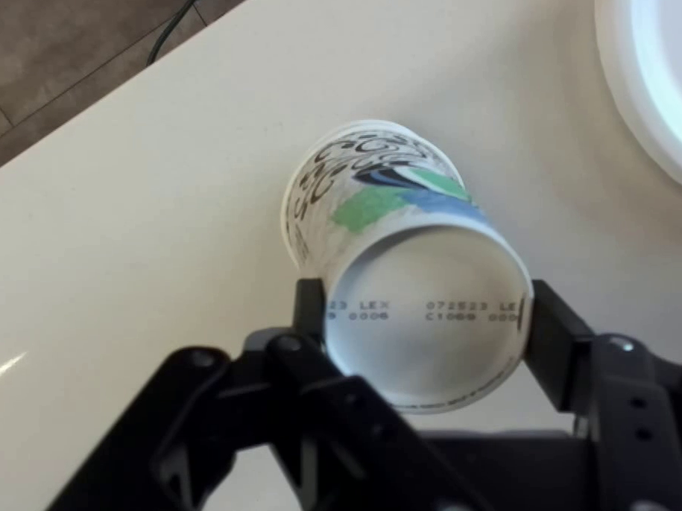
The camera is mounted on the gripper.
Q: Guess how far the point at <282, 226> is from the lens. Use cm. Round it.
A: 29 cm
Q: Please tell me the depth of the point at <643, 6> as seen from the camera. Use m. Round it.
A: 0.25 m
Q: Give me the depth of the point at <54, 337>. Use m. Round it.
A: 0.32 m
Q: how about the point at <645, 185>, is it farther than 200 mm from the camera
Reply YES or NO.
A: YES
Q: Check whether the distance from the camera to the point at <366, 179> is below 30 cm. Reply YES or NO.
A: YES
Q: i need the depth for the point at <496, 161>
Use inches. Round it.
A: 11 in
